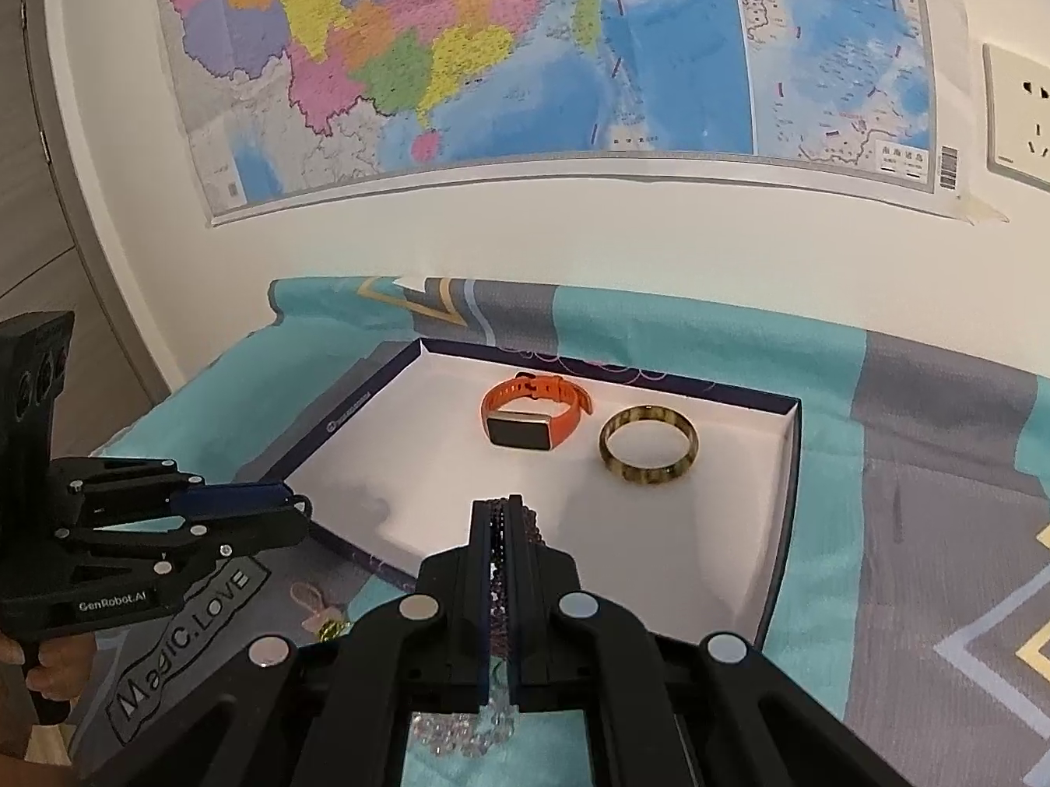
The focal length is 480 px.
If the image is read out row by row starting from the top, is the map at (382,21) reached after the orange watch?
A. yes
B. no
Answer:
B
Zoomed in at the top of this image and scrolling down, which of the orange watch or the map comes into view first?
A. the orange watch
B. the map
Answer:
B
